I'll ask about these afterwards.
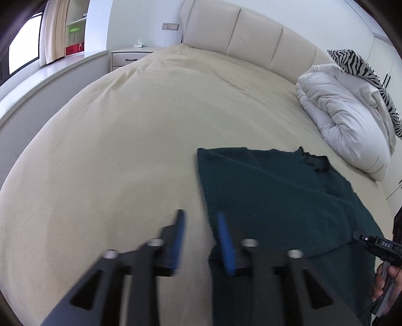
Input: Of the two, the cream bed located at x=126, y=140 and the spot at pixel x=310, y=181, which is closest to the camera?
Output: the cream bed located at x=126, y=140
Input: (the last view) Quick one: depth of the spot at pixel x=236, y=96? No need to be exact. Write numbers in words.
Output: sixteen inches
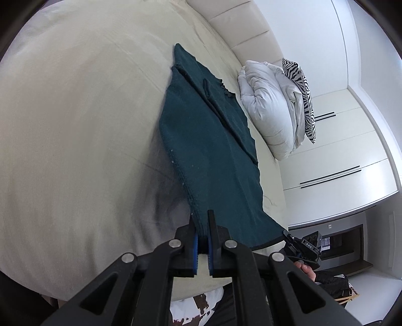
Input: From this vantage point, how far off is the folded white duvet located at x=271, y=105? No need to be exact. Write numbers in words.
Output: twenty-seven inches
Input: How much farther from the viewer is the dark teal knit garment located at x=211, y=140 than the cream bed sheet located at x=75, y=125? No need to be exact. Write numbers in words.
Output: eight inches
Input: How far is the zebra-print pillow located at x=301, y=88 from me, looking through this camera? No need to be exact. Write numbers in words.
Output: twenty-five inches
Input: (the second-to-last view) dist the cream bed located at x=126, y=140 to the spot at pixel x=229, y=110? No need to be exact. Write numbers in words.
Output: nine inches
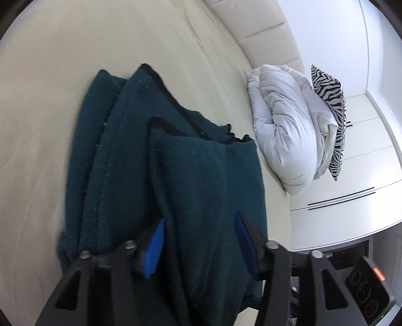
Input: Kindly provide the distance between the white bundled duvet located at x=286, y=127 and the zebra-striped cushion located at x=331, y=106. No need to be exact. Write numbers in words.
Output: ten inches
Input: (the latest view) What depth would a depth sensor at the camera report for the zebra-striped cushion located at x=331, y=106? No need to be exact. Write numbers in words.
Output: eighteen inches
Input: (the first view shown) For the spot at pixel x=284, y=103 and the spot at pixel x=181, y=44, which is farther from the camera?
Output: the spot at pixel x=181, y=44
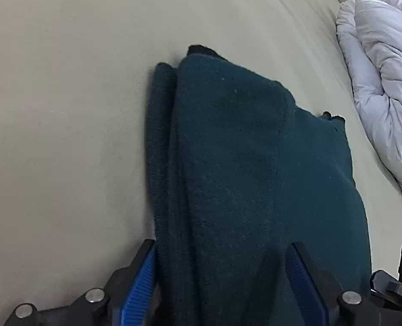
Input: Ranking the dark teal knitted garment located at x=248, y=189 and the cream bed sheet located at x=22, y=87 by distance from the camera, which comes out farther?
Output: the dark teal knitted garment
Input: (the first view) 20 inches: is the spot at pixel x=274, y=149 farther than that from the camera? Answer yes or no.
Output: no
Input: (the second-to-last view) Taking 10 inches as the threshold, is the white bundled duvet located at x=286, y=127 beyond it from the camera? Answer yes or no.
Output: yes
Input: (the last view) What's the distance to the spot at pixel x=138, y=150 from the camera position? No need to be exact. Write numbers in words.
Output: five inches
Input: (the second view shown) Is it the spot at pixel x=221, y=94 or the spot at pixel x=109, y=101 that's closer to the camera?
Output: the spot at pixel x=109, y=101
